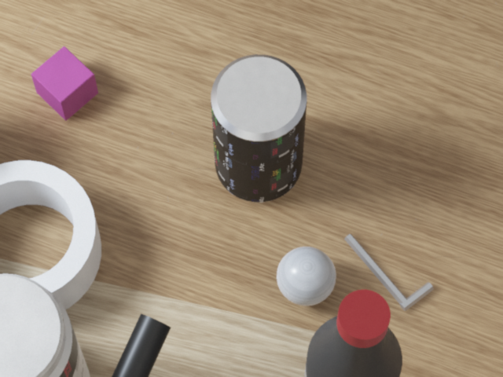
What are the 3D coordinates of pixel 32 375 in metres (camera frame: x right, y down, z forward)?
(-0.135, 0.115, 0.955)

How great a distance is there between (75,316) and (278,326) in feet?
0.487

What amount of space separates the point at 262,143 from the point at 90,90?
18.7 centimetres

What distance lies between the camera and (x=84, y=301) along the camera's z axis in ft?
3.701

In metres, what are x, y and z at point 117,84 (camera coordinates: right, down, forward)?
(-0.104, -0.081, 1.195)

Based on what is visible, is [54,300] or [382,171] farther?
[382,171]

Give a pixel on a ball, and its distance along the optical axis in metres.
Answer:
[306,276], 1.092 metres

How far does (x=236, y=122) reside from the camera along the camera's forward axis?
41.30 inches

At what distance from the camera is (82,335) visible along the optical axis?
111.8 cm

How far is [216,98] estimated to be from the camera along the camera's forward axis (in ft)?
3.465

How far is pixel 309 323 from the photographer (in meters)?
1.122

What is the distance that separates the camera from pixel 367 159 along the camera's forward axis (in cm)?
117.1

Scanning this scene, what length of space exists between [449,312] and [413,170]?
0.115m

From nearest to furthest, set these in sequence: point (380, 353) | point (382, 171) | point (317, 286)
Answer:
1. point (380, 353)
2. point (317, 286)
3. point (382, 171)

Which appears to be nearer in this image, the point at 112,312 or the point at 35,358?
the point at 35,358

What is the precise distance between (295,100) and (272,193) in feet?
0.355

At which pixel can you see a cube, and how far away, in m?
[64, 83], 1.158 m

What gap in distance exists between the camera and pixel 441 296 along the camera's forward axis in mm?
1130

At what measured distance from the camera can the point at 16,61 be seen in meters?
1.203
